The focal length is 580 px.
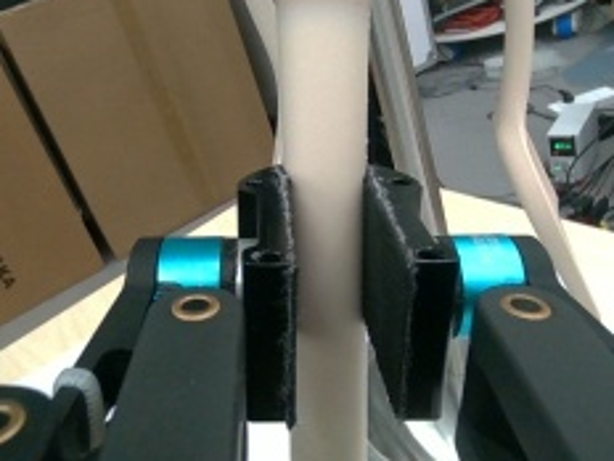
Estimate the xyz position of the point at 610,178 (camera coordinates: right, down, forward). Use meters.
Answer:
(0.794, -0.138, 1.562)

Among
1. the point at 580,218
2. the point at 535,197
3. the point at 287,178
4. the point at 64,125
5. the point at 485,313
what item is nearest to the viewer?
the point at 485,313

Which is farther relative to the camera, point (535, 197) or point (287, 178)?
point (535, 197)

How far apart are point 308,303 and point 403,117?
173mm

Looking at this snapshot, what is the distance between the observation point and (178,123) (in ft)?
6.471

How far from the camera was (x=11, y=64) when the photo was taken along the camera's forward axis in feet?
5.520

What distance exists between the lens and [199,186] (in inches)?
82.47

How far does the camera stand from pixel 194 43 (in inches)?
75.56

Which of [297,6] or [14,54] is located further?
[14,54]

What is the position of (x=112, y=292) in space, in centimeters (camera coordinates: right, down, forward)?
(-20.5, 6.5, 59.7)

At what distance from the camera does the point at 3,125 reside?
1667mm

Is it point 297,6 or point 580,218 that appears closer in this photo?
point 297,6

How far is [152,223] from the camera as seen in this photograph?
6.669 ft

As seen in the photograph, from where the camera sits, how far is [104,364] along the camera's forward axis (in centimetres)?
7.0

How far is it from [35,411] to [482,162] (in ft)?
6.460

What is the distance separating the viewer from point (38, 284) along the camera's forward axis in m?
1.865

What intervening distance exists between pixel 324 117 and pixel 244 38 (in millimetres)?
2169

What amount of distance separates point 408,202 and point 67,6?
73.90 inches

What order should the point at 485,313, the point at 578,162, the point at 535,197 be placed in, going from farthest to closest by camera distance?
the point at 578,162
the point at 535,197
the point at 485,313

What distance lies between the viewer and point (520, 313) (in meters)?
0.070

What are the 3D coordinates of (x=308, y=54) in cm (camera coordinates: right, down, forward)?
(0.0, -2.8, 9.0)

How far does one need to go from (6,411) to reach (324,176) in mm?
58

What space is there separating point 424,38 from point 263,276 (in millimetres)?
2648
